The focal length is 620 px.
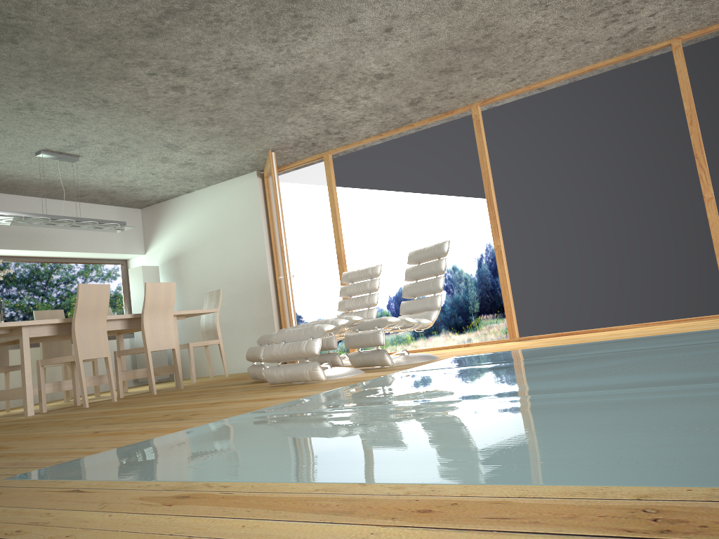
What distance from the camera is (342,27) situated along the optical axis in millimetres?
4420

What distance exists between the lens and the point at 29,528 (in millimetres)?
1283

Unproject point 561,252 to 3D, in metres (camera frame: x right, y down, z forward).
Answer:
(1.91, 0.01, 5.90)

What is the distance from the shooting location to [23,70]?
4.41 metres

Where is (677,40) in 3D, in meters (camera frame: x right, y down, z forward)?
(2.77, -1.83, 5.42)

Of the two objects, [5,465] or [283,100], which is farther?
[283,100]

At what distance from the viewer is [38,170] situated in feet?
21.6

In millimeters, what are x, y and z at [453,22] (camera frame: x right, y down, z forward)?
(695, -1683, 4577)

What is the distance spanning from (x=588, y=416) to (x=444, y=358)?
3319mm

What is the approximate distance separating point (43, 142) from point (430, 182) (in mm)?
3818

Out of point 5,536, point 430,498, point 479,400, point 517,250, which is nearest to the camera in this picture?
point 430,498

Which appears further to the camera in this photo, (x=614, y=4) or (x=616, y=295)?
(x=616, y=295)

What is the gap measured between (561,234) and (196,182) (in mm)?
4522

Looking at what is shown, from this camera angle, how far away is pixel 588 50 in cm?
544

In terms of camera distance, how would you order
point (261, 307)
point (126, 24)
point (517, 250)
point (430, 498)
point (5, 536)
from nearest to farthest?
point (430, 498)
point (5, 536)
point (126, 24)
point (517, 250)
point (261, 307)

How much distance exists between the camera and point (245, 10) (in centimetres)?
402

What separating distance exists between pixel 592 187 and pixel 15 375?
21.2 ft

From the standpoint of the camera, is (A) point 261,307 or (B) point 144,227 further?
(B) point 144,227

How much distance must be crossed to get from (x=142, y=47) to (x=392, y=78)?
6.98ft

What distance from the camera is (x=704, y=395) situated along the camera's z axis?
1.73m

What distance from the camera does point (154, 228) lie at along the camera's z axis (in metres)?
8.72

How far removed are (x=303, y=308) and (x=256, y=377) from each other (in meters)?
18.6

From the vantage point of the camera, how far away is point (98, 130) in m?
5.73
